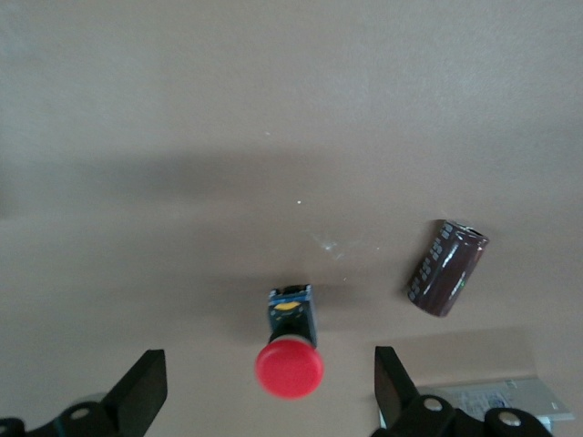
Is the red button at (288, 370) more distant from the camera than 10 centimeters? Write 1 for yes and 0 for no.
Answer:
1
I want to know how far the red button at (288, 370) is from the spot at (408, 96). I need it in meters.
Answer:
around 0.181 meters
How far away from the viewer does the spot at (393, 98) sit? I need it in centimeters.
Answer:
around 22.4 centimeters
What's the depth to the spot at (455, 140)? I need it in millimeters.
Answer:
around 230 millimeters
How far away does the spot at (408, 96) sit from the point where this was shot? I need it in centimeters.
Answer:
around 22.3 centimeters
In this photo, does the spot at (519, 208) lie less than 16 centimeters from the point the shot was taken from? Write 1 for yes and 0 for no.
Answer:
0
